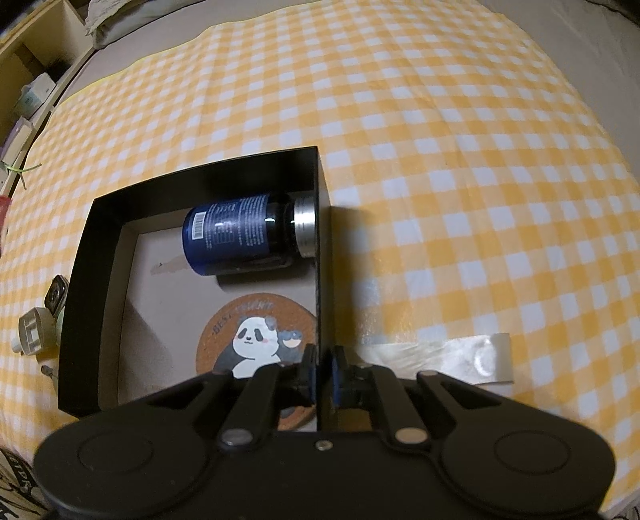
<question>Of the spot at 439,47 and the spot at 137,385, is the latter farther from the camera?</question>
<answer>no</answer>
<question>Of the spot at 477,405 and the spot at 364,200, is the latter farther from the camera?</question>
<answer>yes</answer>
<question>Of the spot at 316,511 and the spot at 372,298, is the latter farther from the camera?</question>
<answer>yes</answer>
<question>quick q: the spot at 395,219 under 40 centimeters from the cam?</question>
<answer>yes</answer>
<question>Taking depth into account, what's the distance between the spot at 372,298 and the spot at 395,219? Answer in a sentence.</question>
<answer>The direct distance between the spot at 372,298 and the spot at 395,219 works out to 6.2 centimeters.</answer>
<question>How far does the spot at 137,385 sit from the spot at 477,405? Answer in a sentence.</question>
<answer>The distance of the spot at 477,405 from the spot at 137,385 is about 24.5 centimeters.</answer>
